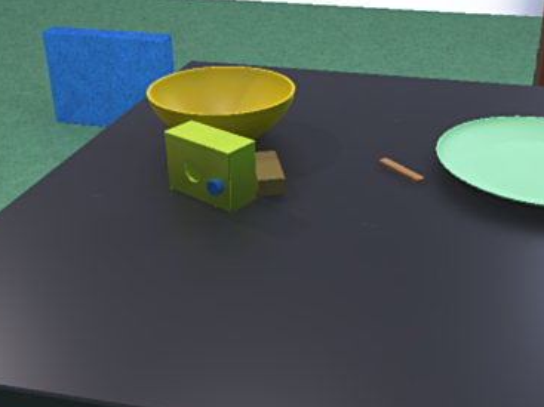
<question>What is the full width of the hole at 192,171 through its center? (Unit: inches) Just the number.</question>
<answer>0.9</answer>
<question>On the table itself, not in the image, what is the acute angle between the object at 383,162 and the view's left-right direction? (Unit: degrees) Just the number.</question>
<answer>57</answer>
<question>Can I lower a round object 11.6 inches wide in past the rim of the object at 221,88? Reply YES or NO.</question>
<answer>NO</answer>
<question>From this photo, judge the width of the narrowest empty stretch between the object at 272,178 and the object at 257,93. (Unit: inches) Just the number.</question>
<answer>1.2</answer>
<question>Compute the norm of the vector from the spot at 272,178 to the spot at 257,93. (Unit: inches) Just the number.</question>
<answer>8.6</answer>
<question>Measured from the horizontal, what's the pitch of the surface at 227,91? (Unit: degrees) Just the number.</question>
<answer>52</answer>
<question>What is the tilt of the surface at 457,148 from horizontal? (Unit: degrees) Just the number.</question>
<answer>18</answer>
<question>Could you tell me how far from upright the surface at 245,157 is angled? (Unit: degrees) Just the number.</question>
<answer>0</answer>
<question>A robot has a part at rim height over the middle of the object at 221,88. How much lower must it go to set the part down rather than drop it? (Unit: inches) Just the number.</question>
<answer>2.1</answer>
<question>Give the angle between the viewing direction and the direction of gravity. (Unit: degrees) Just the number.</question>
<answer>62</answer>
